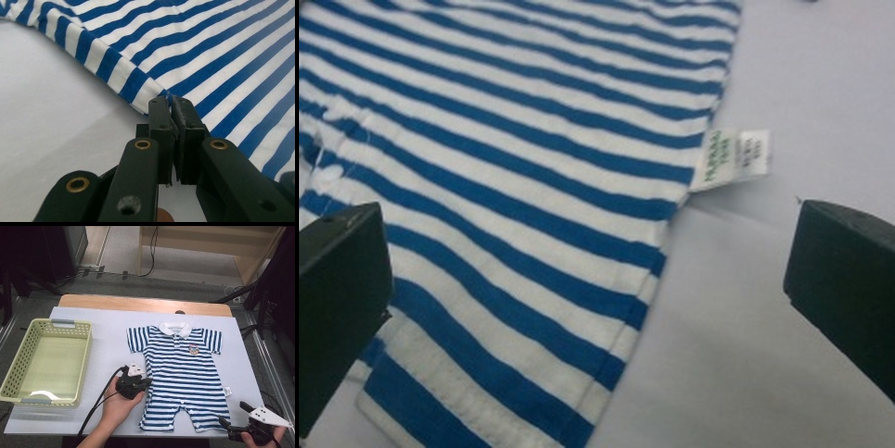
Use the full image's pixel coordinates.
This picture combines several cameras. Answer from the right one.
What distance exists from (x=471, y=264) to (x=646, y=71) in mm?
127

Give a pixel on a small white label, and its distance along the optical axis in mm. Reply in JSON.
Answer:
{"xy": [728, 157], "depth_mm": 153}

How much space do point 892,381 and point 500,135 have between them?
0.482 ft

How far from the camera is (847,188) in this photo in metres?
0.15

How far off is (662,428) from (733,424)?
0.02m

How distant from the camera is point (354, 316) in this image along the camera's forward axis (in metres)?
0.07

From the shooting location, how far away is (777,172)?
0.524 feet

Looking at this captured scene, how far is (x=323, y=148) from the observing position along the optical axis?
0.16m

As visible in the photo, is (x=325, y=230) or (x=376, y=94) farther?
(x=376, y=94)

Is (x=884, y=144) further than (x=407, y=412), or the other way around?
(x=884, y=144)

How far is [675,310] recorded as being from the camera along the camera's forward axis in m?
0.12

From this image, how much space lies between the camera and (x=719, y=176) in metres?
0.15

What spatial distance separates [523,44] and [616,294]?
0.15 metres

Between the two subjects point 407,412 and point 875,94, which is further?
point 875,94

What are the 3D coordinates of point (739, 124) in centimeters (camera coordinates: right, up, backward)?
(5.9, 4.2, -17.6)

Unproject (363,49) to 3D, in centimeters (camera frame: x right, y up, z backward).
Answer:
(-12.7, 9.5, -20.7)

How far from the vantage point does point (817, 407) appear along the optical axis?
108 mm

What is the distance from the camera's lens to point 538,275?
0.13 m
